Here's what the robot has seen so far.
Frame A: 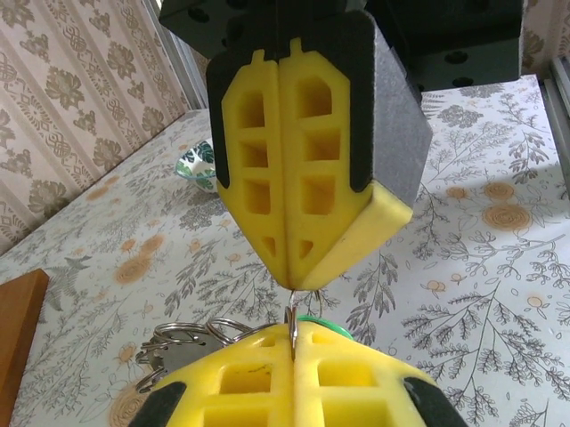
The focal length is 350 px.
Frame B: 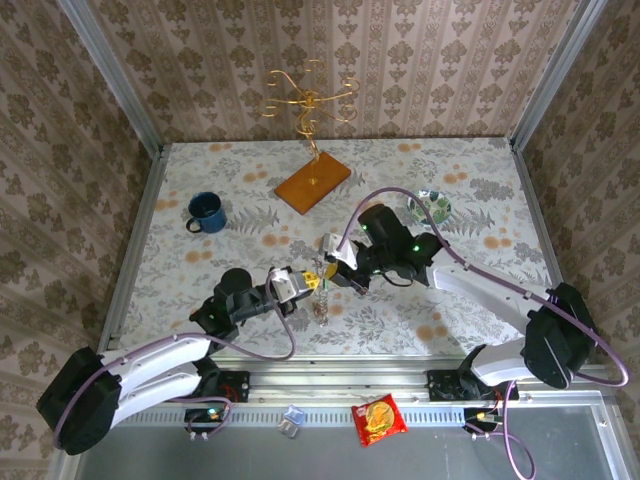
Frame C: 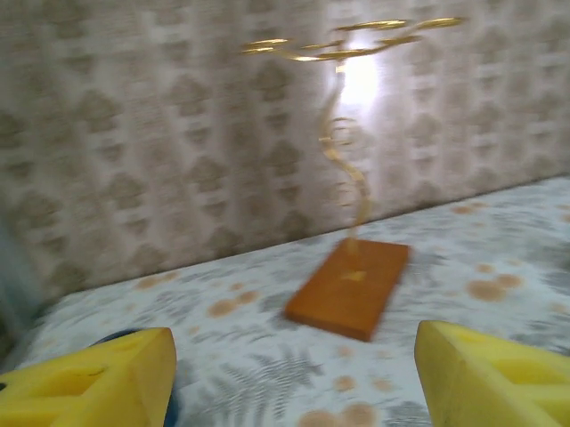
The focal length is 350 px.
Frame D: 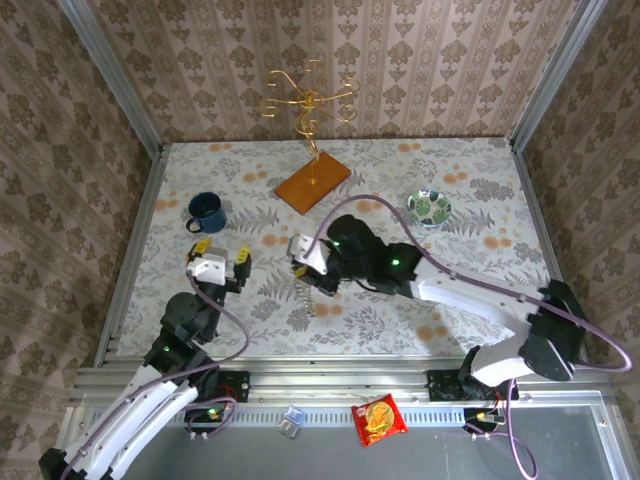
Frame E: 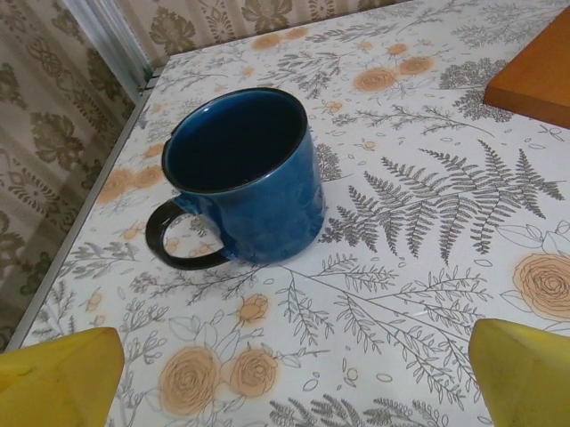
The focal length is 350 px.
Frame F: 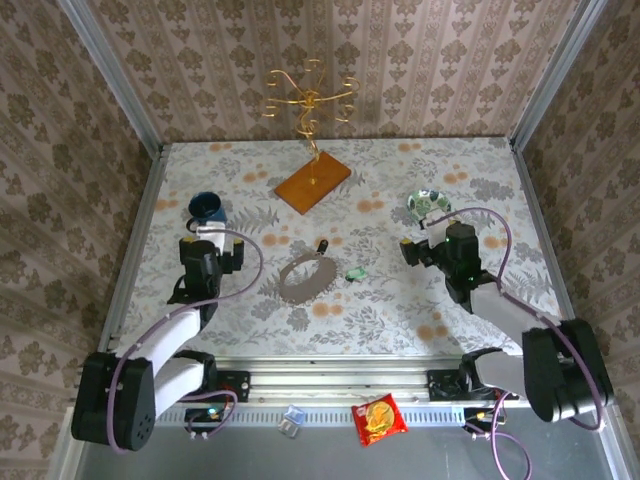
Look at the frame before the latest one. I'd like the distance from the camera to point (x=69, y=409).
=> It's roughly 7.4 centimeters from the lens.
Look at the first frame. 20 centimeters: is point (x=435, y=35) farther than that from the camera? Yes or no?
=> No
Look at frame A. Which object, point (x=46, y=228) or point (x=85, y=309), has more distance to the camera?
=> Point (x=46, y=228) is deeper.
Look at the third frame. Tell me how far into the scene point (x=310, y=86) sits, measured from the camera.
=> It's about 59.9 centimeters away.
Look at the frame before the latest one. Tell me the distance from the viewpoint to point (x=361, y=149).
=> Estimated at 28.9 centimeters.
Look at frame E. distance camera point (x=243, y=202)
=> Roughly 18.1 centimeters.
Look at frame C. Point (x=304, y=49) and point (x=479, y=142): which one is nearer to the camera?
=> Point (x=304, y=49), by the look of it.
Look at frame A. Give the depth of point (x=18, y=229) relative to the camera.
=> Close to 54.9 centimeters.
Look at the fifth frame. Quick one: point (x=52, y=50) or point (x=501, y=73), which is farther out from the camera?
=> My answer is point (x=52, y=50).
